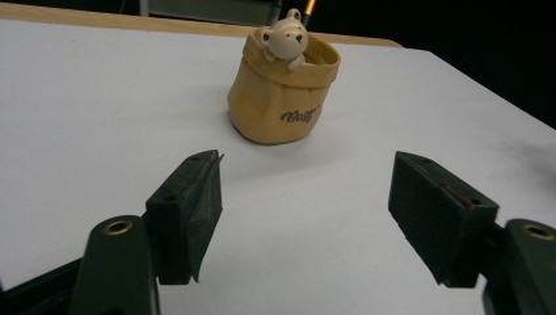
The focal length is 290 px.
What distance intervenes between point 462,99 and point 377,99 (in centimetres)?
20.4

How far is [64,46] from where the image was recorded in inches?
10.88

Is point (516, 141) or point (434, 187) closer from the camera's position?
point (434, 187)

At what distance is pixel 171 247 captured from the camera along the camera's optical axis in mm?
71

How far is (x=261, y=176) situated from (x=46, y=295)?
16.7cm

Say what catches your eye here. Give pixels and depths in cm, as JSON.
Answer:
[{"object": "holder", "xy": [282, 89], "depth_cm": 21.5}]

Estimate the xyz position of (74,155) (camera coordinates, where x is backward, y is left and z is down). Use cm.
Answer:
(-18.7, 13.5, -0.2)

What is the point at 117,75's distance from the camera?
26.6 cm

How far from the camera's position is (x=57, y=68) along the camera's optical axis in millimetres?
248

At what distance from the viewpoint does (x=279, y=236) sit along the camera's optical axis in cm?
18.5

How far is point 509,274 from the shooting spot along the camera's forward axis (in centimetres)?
5.8

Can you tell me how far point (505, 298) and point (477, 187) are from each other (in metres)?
0.28

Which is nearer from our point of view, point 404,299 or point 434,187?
point 434,187

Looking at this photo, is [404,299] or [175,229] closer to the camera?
[175,229]

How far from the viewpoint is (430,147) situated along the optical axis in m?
0.33

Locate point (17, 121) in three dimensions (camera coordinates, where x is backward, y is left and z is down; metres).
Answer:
(-0.194, 0.179, -0.025)

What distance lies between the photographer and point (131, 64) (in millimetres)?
285

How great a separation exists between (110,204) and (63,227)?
0.083ft
